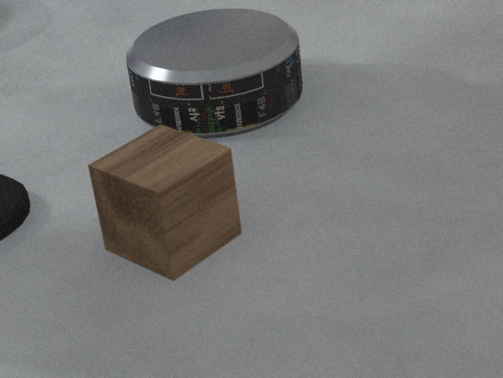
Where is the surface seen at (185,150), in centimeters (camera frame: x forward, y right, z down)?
(41.7, -2.6, -1.5)

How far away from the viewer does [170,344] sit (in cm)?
37.7

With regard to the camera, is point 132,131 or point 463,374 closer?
point 463,374

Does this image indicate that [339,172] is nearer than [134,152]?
No

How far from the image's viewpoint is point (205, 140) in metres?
0.422

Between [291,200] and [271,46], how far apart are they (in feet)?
0.296

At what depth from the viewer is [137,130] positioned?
0.524 metres

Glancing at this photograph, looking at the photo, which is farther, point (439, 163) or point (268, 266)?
point (439, 163)

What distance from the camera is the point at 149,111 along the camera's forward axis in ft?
1.681

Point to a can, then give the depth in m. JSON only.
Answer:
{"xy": [215, 72], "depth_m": 0.491}

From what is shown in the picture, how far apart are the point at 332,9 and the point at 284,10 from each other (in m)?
0.029

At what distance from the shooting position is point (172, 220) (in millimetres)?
400

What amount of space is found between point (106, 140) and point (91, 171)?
105 mm

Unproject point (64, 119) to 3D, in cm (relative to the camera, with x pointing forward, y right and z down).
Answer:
(54.3, -9.5, -3.5)

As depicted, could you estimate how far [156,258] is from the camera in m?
0.411

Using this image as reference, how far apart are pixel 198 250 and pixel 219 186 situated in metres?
0.026

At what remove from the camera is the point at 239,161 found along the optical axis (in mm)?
487

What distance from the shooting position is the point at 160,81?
497 mm
